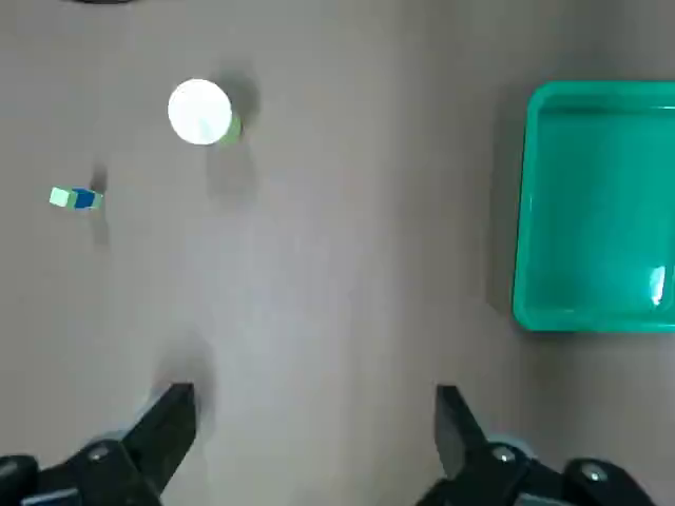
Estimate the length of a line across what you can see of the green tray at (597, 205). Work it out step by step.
Physical span ≈ 32.1 cm
Edge pixels: (590, 80), (590, 331)
Span in pixels = 331 − 80 = 251 px
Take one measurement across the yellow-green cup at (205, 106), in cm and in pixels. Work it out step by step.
Physical span ≈ 7.5 cm
Edge pixels: (205, 79), (205, 146)
Span in pixels = 146 − 79 = 67 px
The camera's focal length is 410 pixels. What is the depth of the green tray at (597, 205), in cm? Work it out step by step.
Depth = focal length × physical span / span in pixels = 410 × 32.1 / 251 = 52.4 cm
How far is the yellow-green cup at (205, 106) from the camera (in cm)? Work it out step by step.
Depth = focal length × physical span / span in pixels = 410 × 7.5 / 67 = 45.9 cm
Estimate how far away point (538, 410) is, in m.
0.576
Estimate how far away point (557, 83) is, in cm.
50.8
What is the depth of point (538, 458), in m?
0.584
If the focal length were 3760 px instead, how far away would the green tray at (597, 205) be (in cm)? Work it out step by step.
Depth = focal length × physical span / span in pixels = 3760 × 32.1 / 251 = 480.9 cm
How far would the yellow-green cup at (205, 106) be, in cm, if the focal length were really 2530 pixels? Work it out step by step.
Depth = focal length × physical span / span in pixels = 2530 × 7.5 / 67 = 283.2 cm
